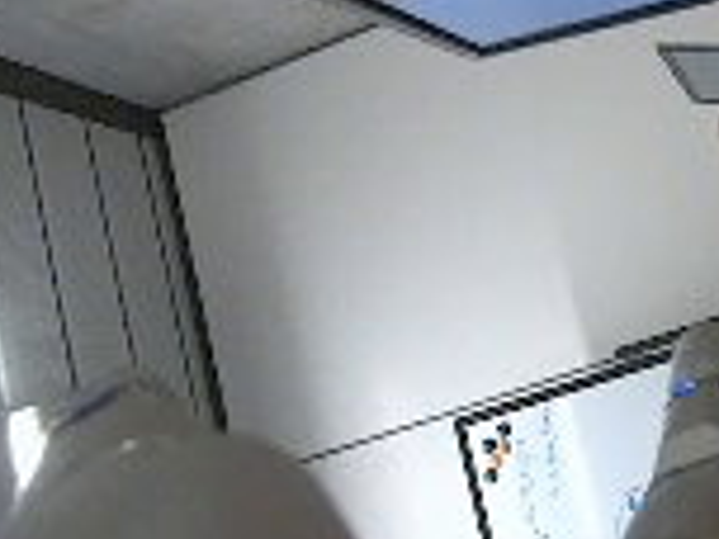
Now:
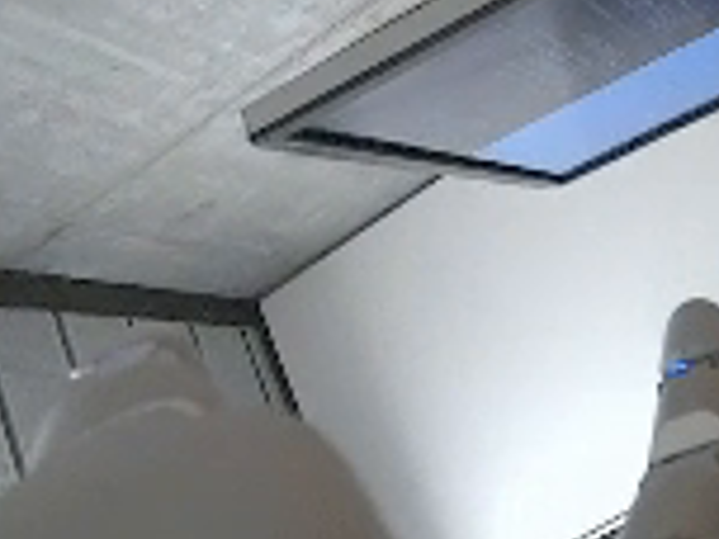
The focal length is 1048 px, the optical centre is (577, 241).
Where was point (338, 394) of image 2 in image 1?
[231, 229]
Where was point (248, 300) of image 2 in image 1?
[151, 110]
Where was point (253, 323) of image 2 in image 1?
[151, 134]
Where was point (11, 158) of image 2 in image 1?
out of view
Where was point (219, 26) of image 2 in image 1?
out of view
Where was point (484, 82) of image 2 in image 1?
out of view
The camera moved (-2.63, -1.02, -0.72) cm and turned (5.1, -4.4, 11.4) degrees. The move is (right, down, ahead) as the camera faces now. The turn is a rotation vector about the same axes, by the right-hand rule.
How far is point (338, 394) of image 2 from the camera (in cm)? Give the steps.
Match in image 1: (231, 229)
Lens distortion: small, but non-square pixels can throw off triangulation
Estimated depth ≈ 255.4 cm
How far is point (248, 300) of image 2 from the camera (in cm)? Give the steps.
Match in image 1: (151, 110)
Lens distortion: small, but non-square pixels can throw off triangulation
Estimated depth ≈ 261.7 cm
